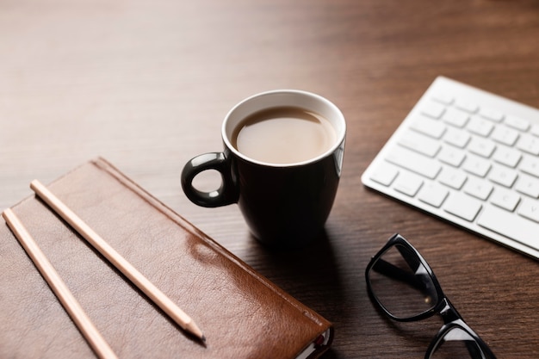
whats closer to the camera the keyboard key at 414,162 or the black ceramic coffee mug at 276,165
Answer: the black ceramic coffee mug
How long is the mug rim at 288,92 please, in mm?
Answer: 79 mm
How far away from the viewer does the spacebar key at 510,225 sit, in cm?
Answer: 55.1 cm
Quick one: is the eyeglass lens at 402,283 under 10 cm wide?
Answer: yes
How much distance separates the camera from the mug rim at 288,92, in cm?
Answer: 54.9 cm
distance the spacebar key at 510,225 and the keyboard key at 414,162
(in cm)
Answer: 8.7 cm
